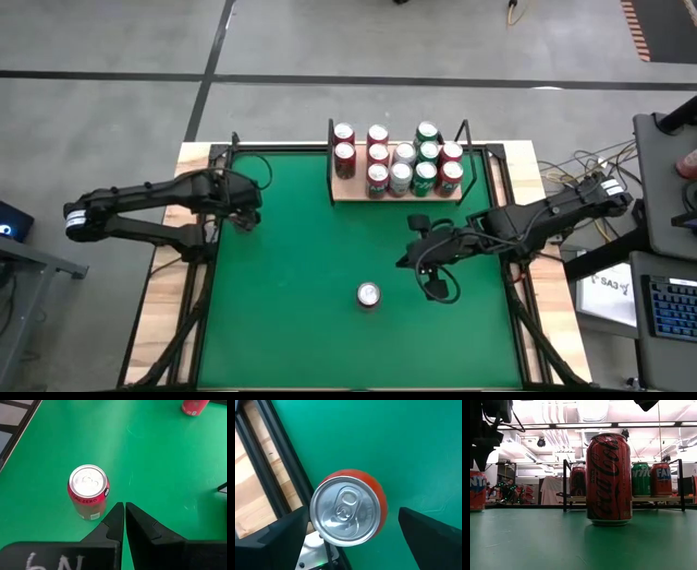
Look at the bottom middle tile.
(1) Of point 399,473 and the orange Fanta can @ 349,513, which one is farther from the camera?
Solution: In this photo, of the orange Fanta can @ 349,513 and point 399,473, the more distant one is point 399,473.
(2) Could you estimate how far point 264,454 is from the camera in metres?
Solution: Point 264,454 has a depth from the camera of 0.260 meters.
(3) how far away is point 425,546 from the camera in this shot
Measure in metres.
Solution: Point 425,546 is at a depth of 0.080 meters.
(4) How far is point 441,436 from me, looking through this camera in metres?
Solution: Point 441,436 sits 0.213 meters from the camera.
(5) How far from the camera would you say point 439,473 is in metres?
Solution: The camera's distance to point 439,473 comes out to 0.217 meters.
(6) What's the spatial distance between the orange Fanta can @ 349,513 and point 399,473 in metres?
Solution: The orange Fanta can @ 349,513 and point 399,473 sit about 0.140 meters from each other.
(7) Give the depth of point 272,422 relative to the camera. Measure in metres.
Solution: Measured from the camera, point 272,422 is 0.249 meters away.
